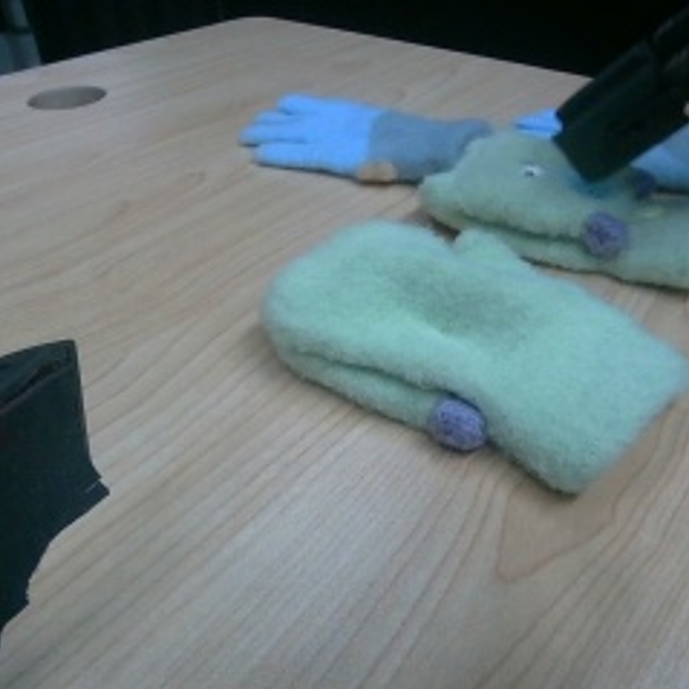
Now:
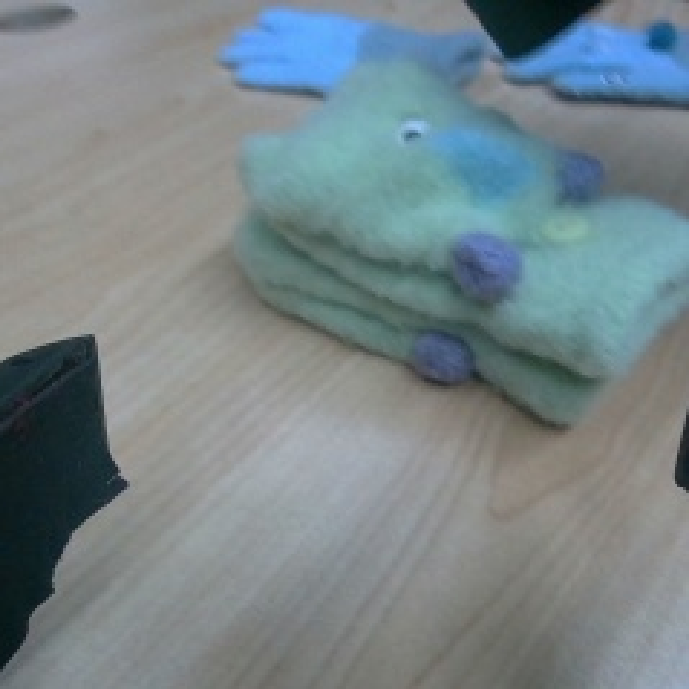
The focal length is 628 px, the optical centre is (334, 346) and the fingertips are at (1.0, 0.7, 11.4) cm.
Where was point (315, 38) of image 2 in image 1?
[331, 122]
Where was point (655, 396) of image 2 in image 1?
[657, 465]
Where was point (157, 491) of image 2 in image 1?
[172, 547]
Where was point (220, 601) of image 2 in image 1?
[233, 656]
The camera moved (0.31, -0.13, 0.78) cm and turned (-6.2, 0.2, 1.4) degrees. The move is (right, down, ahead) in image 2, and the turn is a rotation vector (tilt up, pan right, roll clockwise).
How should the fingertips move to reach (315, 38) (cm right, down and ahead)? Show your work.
Match in image 1: (331, 122)
Lens distortion: small
Corrected for the turn = (331, 122) rotated by (6.2, -0.2, -1.4) degrees = (322, 42)
Parallax in x = 322 - 315 = 7 px, too small to triangulate
Estimated depth ≈ 31.1 cm
Right of the camera = (x - centre x) · depth / focal length = (315 - 334) · 31.1 / 628 = -0.9 cm
Down from the camera = (y - centre y) · depth / focal length = (38 - 346) · 31.1 / 628 = -15.3 cm
From the fingertips = (right, down, depth) - fingertips = (-0.9, -15.3, 31.1) - (1.0, 0.7, 11.4) = (-1.9, -16.0, 19.7) cm
Would the fingertips close on that exact spot? no
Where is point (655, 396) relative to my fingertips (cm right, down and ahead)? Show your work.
Match in image 1: (657, 465)
Lens distortion: small
Corrected for the turn = (657, 465) rotated by (6.2, -0.2, -1.4) degrees = (652, 388)
Parallax in y = 388 - 396 = -8 px, too small to triangulate
Estimated depth ≈ 15.8 cm
Right of the camera = (x - centre x) · depth / focal length = (655 - 334) · 15.8 / 628 = 8.1 cm
Down from the camera = (y - centre y) · depth / focal length = (396 - 346) · 15.8 / 628 = 1.3 cm
From the fingertips = (right, down, depth) - fingertips = (8.1, 1.3, 15.8) - (1.0, 0.7, 11.4) = (7.1, 0.6, 4.4) cm
Would the fingertips close on that exact spot? no
